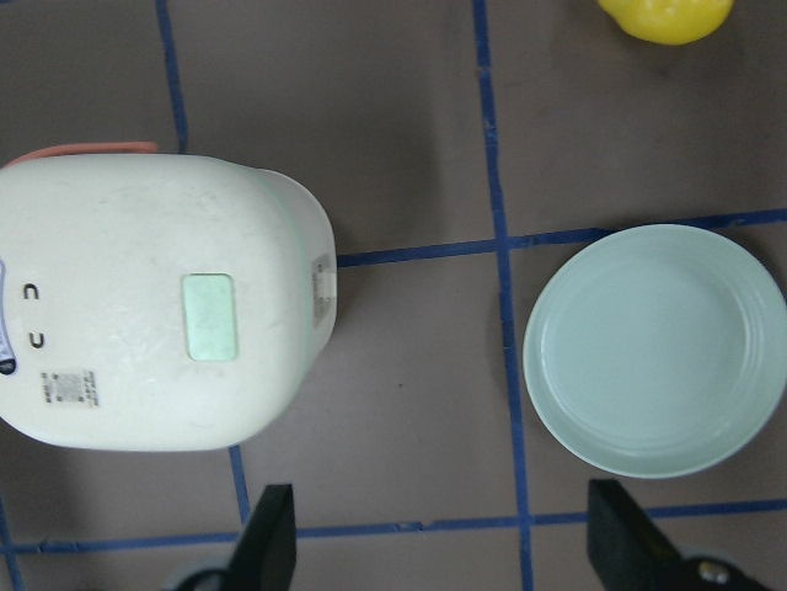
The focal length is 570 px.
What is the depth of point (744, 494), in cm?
47.9
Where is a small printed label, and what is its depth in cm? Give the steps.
Location: (69, 388)
Edge pixels: (68, 370), (70, 406)
Apparent size = sqrt((70 - 68)^2 + (406 - 370)^2) = 36 px
Physical size ≈ 2.0 cm
Distance from the camera = focal length * physical size / apparent size = 570 * 2.0 / 36 = 31.7 cm
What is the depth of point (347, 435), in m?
0.496
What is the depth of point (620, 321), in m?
0.455
